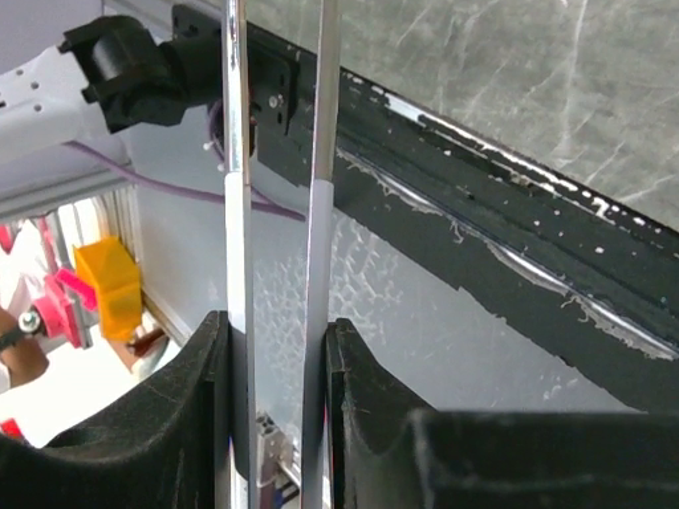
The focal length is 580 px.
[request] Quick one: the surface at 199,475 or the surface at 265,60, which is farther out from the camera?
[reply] the surface at 265,60
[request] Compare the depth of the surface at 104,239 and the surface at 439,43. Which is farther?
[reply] the surface at 104,239
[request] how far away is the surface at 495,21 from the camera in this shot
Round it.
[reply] around 0.34 meters
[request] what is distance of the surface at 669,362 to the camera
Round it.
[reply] around 0.33 meters
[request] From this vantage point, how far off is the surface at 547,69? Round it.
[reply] around 0.33 meters
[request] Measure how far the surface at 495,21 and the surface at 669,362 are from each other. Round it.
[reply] around 0.22 meters
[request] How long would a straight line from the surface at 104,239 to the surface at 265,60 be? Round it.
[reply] around 0.69 meters
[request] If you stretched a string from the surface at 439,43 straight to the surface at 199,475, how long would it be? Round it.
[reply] around 0.35 meters
